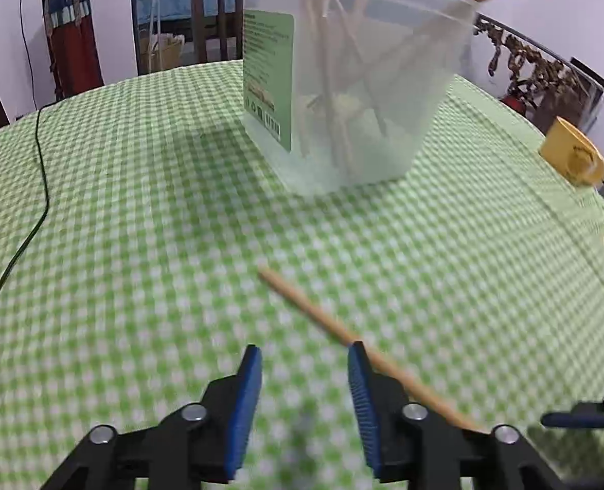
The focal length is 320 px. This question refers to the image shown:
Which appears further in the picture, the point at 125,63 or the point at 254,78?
the point at 125,63

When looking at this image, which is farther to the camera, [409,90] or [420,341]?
[409,90]

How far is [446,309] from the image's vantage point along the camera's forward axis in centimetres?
19.3

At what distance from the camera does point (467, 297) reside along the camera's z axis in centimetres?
20.1

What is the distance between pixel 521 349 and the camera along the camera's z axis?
17.8 centimetres

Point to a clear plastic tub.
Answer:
(348, 76)

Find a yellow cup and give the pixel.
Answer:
[573,153]

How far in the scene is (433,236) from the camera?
0.236 metres

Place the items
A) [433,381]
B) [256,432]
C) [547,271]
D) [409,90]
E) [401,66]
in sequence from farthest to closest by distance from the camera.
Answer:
[547,271] → [409,90] → [401,66] → [433,381] → [256,432]

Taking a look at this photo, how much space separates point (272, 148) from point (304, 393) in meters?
0.185

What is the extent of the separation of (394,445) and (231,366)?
4.28 inches

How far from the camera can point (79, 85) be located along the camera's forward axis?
1068mm

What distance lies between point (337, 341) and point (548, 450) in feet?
0.564

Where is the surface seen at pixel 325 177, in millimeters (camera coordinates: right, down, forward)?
(18, -52, 240)

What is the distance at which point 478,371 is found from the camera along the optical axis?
16.5 cm

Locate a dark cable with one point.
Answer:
(25,243)

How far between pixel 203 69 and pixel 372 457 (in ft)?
1.706

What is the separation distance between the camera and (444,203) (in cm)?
26.6

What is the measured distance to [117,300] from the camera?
0.169 metres

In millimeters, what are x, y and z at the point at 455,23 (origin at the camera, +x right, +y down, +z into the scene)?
(104, -156, 159)
